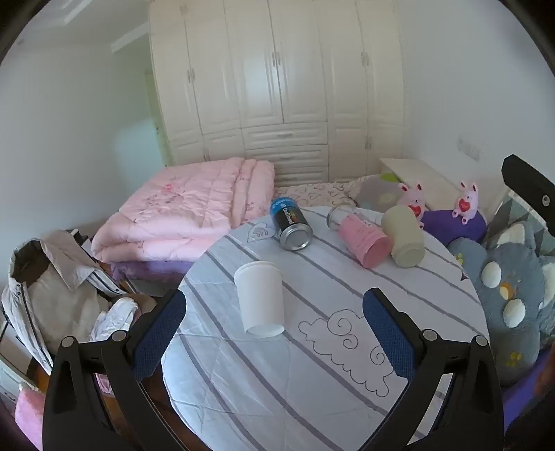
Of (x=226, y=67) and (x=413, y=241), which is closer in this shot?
(x=413, y=241)

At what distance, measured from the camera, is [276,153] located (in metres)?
1.909

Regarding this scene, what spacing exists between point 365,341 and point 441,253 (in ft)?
0.847

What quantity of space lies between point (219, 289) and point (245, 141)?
1775 millimetres

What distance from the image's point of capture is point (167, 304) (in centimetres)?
8.7

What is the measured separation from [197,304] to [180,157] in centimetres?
203.9

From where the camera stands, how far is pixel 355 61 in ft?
4.371

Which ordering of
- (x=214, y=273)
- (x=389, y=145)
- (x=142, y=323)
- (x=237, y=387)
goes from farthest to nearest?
1. (x=389, y=145)
2. (x=214, y=273)
3. (x=237, y=387)
4. (x=142, y=323)

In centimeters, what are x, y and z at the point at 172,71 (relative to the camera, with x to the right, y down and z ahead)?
(-94.6, -147.6, 144.4)

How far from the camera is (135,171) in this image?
2.424 meters

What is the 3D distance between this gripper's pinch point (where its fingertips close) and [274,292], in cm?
15.3

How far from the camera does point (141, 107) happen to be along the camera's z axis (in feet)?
7.640

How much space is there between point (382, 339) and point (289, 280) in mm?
268

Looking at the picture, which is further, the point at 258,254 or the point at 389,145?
the point at 389,145

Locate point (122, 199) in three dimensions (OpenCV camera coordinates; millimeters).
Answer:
(-1945, -368, 2263)

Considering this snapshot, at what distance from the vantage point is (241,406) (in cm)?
18.0

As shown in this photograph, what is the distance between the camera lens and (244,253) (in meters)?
0.409

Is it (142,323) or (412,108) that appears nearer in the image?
(142,323)

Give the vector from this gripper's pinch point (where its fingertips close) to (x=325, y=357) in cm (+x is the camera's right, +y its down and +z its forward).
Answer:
(6.7, 12.7, 9.6)

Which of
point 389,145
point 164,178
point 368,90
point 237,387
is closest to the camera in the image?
point 237,387

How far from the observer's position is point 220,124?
1.775 meters

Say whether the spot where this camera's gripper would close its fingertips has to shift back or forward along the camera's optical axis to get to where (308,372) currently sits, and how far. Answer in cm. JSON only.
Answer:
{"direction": "forward", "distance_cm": 8.2}

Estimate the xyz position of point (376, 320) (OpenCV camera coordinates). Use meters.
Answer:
(0.050, 0.044, 0.087)

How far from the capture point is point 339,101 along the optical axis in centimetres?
157.7

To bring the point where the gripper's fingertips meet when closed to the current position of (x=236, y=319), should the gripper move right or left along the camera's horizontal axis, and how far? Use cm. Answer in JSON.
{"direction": "left", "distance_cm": 5.3}

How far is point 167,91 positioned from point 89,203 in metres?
1.477

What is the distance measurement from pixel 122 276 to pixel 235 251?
102.9 cm
